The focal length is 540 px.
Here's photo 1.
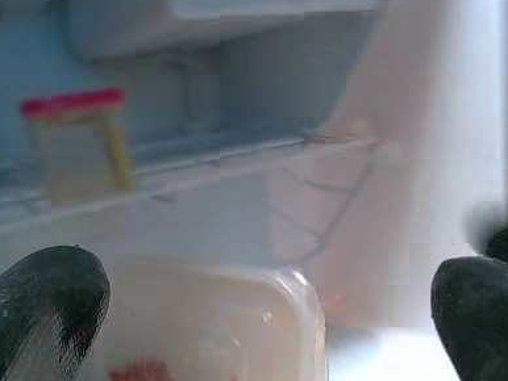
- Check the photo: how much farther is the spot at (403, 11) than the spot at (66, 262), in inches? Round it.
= 12
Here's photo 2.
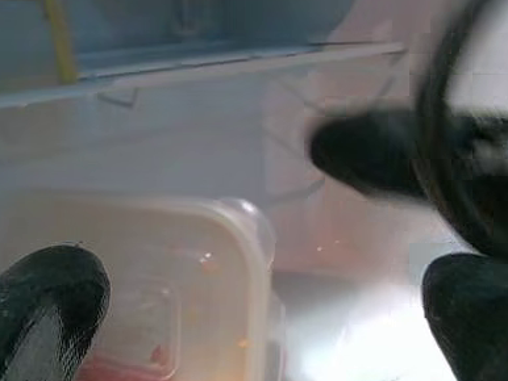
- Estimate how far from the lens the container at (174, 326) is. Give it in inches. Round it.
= 11
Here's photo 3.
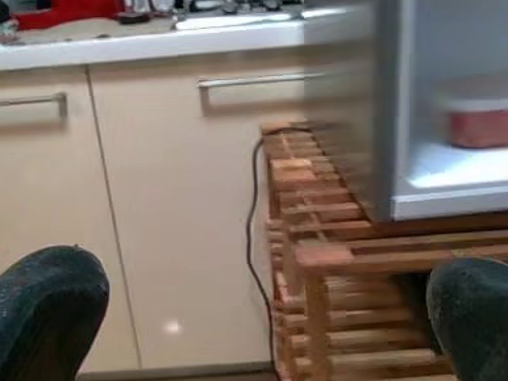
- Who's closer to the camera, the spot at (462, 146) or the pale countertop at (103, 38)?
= spot at (462, 146)
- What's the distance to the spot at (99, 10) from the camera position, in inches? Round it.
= 47
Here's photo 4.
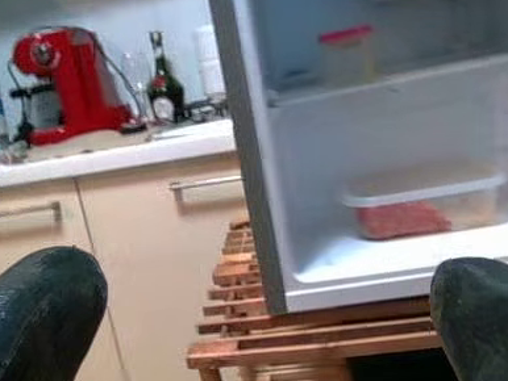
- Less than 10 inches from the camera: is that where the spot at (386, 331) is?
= no
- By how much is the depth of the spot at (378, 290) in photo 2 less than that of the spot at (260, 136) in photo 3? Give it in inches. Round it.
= 22
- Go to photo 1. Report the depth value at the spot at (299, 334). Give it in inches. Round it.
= 12
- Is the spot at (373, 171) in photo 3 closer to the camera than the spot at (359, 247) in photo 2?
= no
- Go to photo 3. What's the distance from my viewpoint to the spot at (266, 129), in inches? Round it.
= 37
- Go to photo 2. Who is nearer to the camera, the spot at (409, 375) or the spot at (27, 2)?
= spot at (27, 2)
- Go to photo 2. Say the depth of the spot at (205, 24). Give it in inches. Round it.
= 20
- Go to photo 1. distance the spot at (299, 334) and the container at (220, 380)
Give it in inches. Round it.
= 3
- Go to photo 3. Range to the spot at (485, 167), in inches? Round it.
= 23
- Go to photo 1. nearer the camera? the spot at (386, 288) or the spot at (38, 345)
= spot at (38, 345)
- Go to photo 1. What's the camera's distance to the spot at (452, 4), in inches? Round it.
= 15
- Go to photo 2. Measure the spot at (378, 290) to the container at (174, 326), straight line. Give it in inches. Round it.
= 7
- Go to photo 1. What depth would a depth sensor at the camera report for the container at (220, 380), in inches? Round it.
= 14
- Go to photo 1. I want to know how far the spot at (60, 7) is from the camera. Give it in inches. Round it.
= 19
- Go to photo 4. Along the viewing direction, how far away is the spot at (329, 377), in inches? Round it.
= 30
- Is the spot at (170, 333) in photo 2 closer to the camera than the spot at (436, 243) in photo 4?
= yes
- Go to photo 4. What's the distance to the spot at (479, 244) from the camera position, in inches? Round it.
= 23
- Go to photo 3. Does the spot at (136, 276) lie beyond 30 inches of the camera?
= yes
